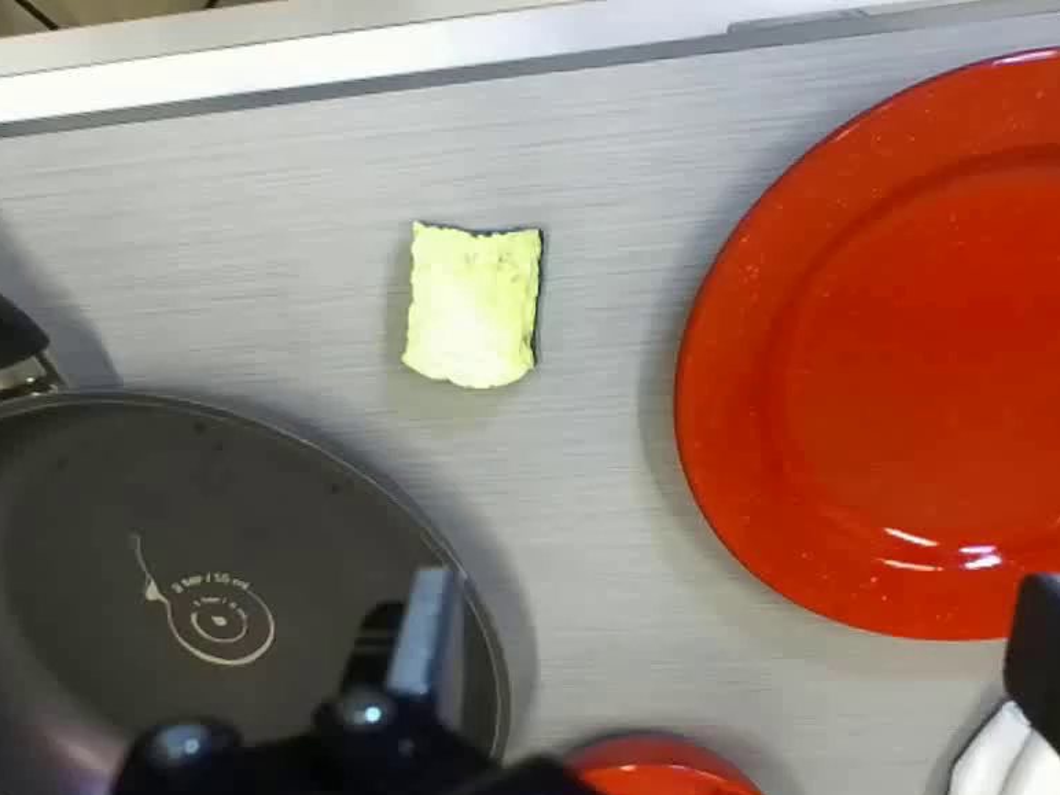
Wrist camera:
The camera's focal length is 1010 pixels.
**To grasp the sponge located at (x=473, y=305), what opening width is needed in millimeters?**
54 mm

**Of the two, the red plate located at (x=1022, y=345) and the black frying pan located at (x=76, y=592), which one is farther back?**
the black frying pan

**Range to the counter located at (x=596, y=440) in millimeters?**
460 mm

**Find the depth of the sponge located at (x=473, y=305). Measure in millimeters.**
407 mm

